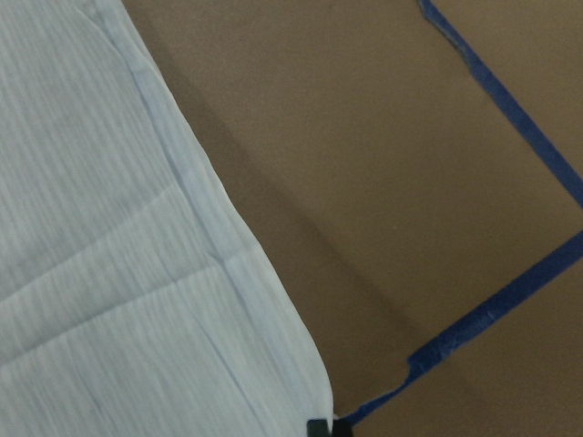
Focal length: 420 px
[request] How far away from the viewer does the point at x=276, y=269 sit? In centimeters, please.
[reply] 20.1 cm
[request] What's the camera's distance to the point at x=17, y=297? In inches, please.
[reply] 7.7 in
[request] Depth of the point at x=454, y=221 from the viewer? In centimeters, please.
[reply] 20.5 cm
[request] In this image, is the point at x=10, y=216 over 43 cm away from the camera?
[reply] nope
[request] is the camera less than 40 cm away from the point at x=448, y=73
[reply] yep
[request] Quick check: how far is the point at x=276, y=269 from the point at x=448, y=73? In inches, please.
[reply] 5.4 in
